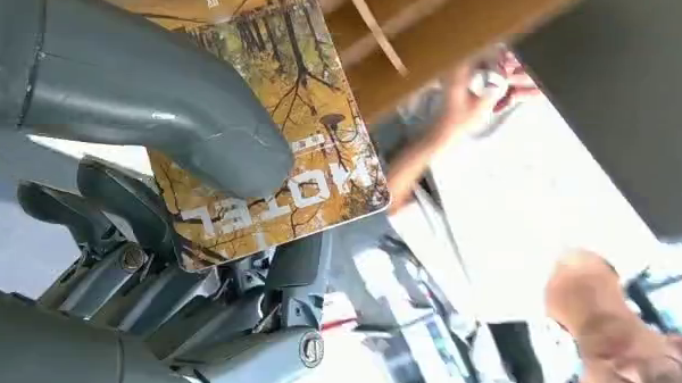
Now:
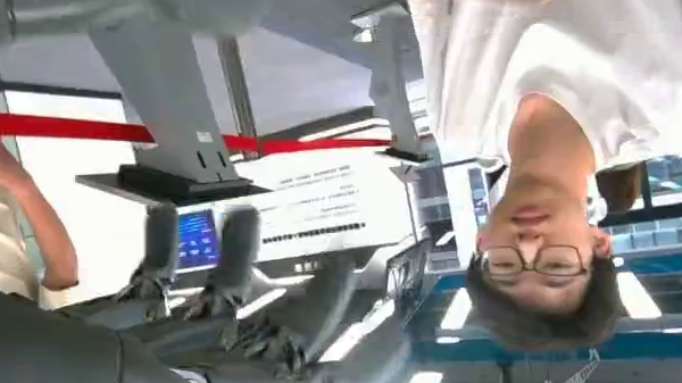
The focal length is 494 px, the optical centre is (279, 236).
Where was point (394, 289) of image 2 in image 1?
out of view
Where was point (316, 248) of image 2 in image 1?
out of view
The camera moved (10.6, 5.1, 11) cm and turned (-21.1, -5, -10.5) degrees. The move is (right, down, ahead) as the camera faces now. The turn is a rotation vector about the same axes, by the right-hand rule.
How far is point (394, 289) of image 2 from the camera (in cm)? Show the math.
Same point in image 1: out of view, so can't triangulate
Depth ≈ 522.6 cm
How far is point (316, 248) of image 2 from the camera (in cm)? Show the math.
Same point in image 1: out of view, so can't triangulate
Depth ≈ 794.5 cm
